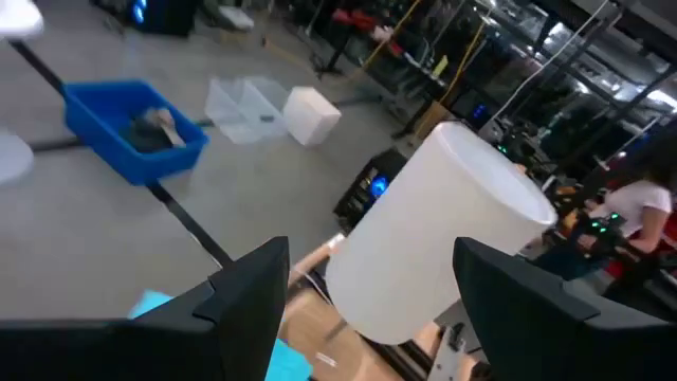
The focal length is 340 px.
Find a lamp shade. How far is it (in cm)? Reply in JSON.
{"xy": [459, 194], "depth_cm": 33.2}
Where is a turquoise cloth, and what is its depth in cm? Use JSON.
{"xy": [282, 358], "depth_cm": 44.7}
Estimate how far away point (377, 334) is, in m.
0.428
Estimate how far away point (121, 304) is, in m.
1.197
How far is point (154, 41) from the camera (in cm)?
264.3
